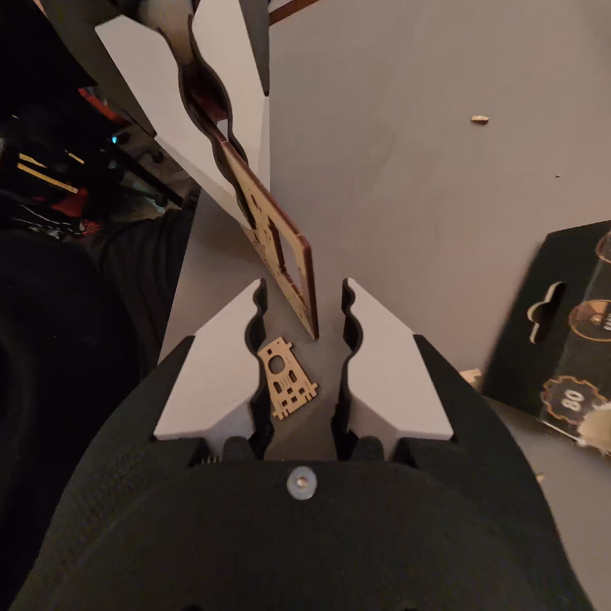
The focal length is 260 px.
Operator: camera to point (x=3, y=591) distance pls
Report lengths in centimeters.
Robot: Looks like 17.0 cm.
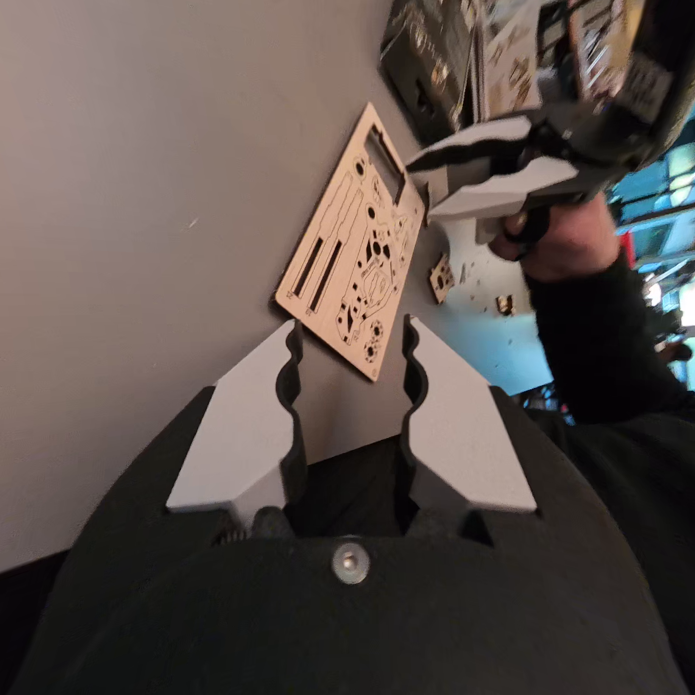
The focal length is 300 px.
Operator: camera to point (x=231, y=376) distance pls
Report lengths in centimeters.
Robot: Looks like 9.6 cm.
